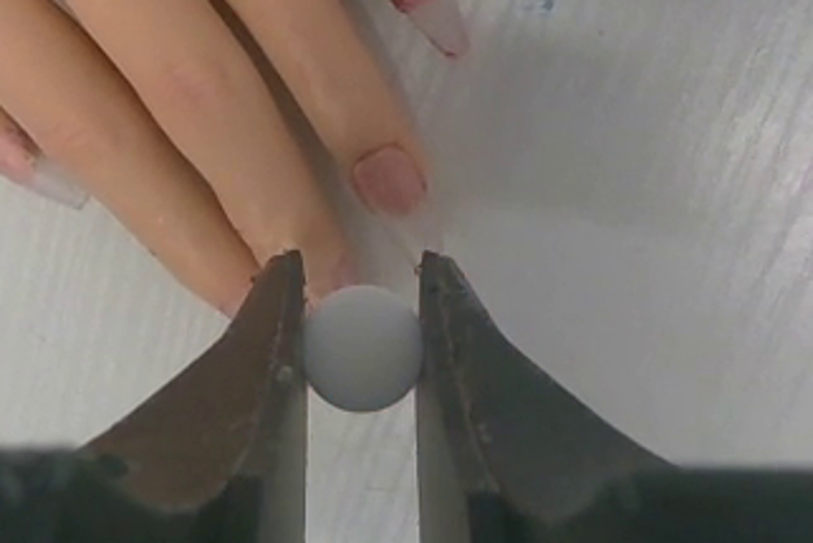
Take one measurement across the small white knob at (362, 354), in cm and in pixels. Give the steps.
True size ≈ 1.5 cm
Edge pixels: (362, 286), (362, 412)
Size in pixels = 412 − 286 = 126 px
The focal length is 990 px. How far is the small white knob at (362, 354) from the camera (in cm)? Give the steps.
Distance from the camera = focal length × true size / size in pixels = 990 × 1.5 / 126 = 11.8 cm
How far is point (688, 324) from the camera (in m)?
0.160
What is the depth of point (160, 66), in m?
0.150
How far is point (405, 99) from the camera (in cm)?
16.4
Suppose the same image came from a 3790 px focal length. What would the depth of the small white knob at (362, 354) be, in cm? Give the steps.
Distance from the camera = focal length × true size / size in pixels = 3790 × 1.5 / 126 = 45.1 cm
